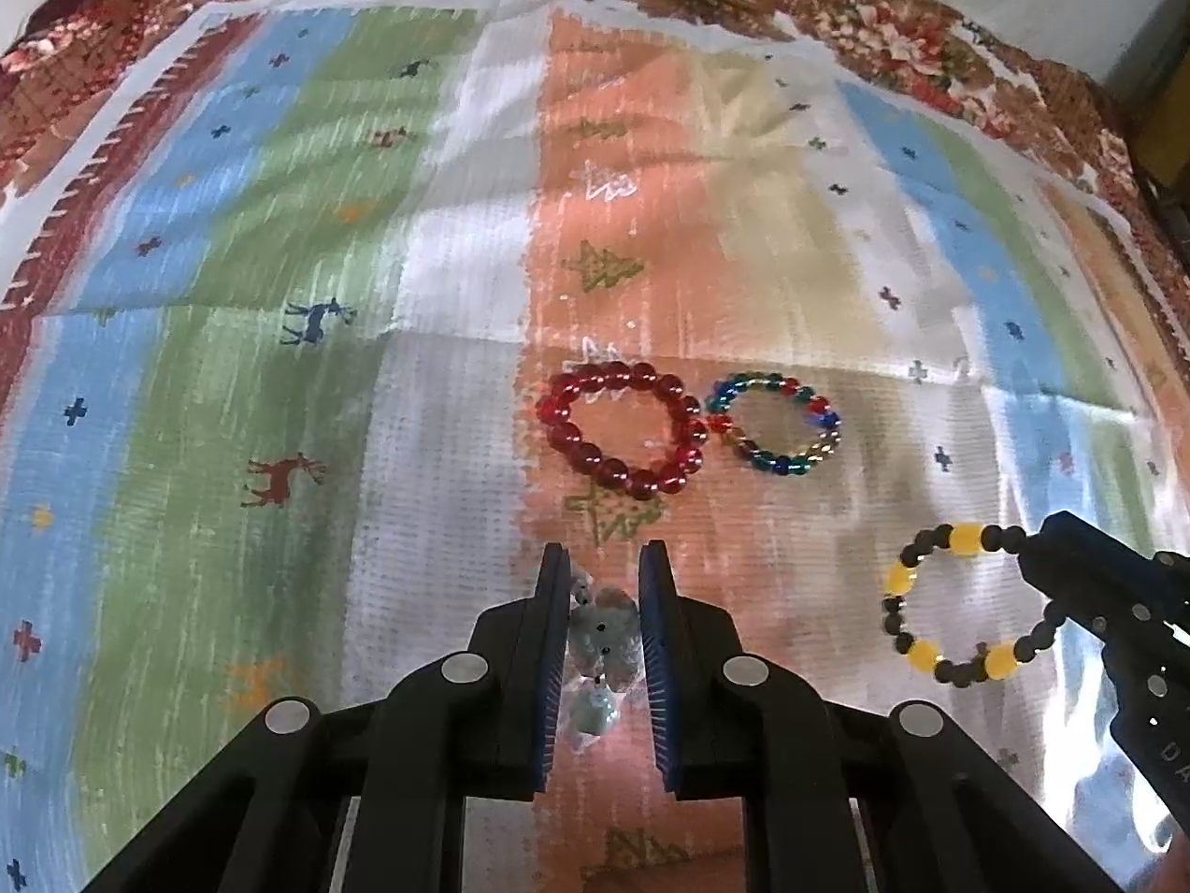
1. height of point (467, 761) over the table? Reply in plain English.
Its height is 0.137m.
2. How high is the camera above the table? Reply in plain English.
The camera is at 0.216m.
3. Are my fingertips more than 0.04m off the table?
Yes
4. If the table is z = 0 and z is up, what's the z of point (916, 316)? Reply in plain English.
It's 0.000m up.
